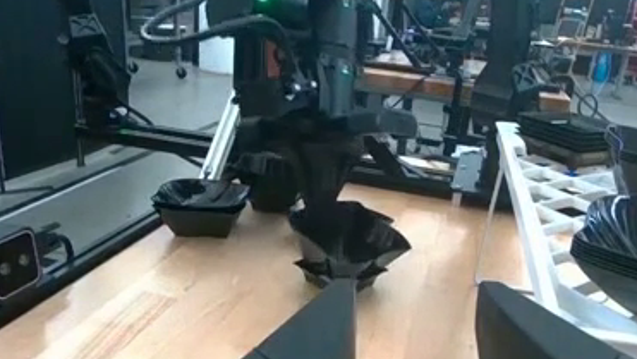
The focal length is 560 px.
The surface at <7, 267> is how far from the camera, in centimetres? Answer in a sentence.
The depth of the surface at <7, 267> is 42.3 cm.
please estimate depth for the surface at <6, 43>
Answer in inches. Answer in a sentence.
In this image, the depth of the surface at <6, 43> is roughly 101.8 in.
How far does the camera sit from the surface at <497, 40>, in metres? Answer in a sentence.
The distance between the lens and the surface at <497, 40> is 0.666 m.
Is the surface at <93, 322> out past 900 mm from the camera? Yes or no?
no
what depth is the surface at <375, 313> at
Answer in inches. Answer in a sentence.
The surface at <375, 313> has a depth from the camera of 18.0 in.
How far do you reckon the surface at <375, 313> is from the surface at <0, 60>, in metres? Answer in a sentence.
distance from the surface at <375, 313> to the surface at <0, 60> is roughly 2.617 m
